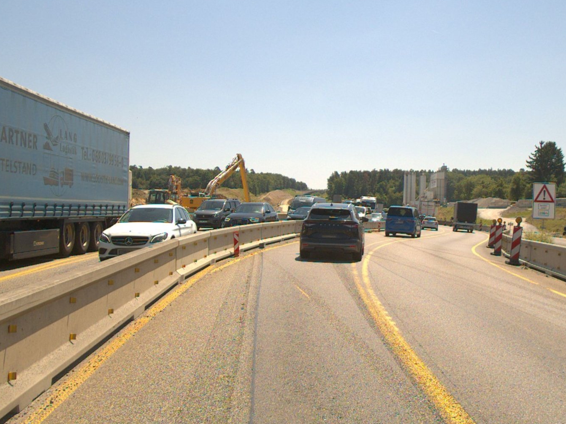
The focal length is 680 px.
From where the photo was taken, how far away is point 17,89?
15565 millimetres

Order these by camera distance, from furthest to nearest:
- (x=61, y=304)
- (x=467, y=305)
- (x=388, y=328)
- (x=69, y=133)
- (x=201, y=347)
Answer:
(x=69, y=133) → (x=467, y=305) → (x=388, y=328) → (x=201, y=347) → (x=61, y=304)

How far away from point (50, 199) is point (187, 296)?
8.07 m

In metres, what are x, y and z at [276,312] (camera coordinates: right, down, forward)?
(-0.09, 1.35, 9.57)

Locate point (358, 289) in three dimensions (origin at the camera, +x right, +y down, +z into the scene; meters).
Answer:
(1.40, 1.37, 12.57)

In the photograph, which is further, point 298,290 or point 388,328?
point 298,290

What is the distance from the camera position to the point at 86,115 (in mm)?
20312

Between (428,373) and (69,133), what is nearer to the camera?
(428,373)

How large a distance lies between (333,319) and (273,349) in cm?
234

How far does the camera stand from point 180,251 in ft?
44.4

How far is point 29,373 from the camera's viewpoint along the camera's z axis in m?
5.27

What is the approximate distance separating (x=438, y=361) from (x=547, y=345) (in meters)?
1.83

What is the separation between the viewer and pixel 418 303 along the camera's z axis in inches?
433

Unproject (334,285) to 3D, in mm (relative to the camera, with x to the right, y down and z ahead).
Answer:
(990, 1353, 13238)

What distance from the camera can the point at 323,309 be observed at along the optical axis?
33.1ft

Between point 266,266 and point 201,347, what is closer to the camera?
point 201,347

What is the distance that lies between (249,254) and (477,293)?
894 centimetres

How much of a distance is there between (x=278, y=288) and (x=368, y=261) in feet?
24.6

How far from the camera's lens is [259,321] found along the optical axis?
346 inches

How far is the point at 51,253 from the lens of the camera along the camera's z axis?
18.0 meters

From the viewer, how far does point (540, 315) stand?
10342 mm

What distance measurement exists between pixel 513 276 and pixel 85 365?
13107 millimetres

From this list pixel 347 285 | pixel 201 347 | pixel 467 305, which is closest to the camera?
pixel 201 347
